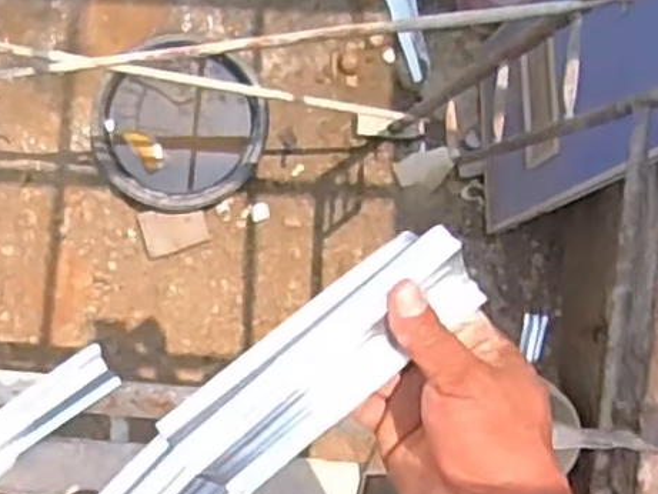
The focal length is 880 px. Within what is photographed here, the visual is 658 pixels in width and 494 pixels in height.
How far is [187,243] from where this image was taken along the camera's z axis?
2654 mm

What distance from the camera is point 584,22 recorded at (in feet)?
4.548

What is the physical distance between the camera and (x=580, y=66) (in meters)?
1.407

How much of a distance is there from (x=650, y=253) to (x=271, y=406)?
0.862 meters

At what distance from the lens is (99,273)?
261.7 cm

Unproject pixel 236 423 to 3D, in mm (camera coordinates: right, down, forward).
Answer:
(-46, 85, 415)

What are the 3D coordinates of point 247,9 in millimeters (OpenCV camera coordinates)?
(-253, -693, 2609)

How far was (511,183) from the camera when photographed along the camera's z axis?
259.2 centimetres

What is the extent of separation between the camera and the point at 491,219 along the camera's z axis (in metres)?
2.739

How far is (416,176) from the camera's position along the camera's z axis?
2.775 m

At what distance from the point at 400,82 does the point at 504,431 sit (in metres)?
2.433

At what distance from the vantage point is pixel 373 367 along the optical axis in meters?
0.434

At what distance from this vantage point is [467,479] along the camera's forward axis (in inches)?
15.60

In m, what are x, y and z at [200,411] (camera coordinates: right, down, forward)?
(-0.064, 0.081, 0.421)
